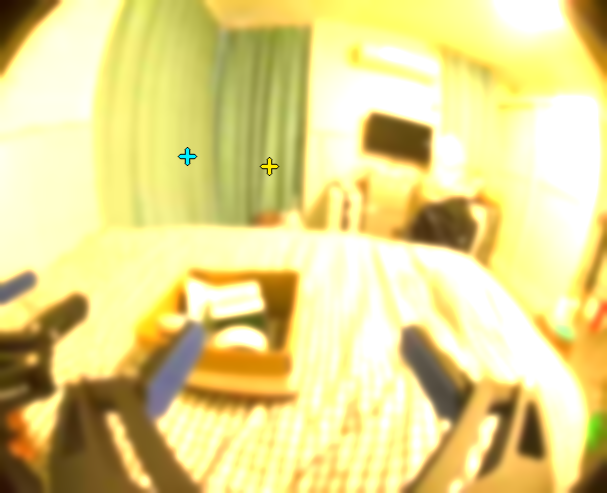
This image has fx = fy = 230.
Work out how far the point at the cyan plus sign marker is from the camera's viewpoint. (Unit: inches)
60.6 inches.
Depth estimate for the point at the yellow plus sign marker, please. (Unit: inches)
89.7 inches.
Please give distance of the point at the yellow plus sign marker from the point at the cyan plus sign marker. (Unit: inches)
36.7 inches.
